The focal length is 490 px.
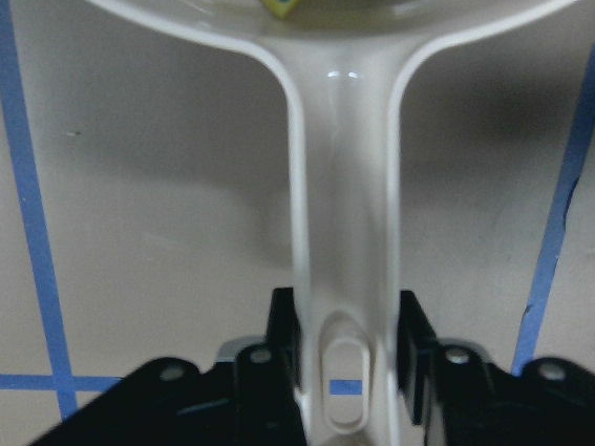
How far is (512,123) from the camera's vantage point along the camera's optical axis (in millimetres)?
207

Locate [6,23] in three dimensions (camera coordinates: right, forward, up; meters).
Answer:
(-0.115, 0.192, 0.079)

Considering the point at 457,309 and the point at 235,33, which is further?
the point at 457,309

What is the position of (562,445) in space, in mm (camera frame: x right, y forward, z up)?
(50, 91, -42)

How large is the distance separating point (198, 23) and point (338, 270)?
9.0cm

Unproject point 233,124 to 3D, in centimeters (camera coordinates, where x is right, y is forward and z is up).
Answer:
(-2.7, 20.6, 4.2)

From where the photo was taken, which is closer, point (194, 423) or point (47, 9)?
point (194, 423)

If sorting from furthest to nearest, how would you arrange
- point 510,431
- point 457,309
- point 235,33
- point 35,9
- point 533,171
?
point 457,309, point 533,171, point 35,9, point 235,33, point 510,431

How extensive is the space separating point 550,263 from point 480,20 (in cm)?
13.1

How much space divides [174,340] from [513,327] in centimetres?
16.8

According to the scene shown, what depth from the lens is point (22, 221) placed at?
0.720 feet

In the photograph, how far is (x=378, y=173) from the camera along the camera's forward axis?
0.153m

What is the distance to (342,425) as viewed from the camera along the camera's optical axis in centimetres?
16.3

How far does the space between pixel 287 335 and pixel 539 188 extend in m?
0.152

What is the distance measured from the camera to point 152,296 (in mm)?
232

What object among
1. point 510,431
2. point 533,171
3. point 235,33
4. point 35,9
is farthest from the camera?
point 533,171

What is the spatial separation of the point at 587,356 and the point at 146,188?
9.19 inches

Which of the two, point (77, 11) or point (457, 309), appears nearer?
point (77, 11)

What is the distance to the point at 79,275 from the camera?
0.228 metres

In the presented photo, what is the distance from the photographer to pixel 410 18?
0.169 meters

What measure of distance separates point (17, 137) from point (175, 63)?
7.6 cm

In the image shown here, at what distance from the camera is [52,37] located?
0.638ft

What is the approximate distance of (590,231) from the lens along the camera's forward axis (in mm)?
224
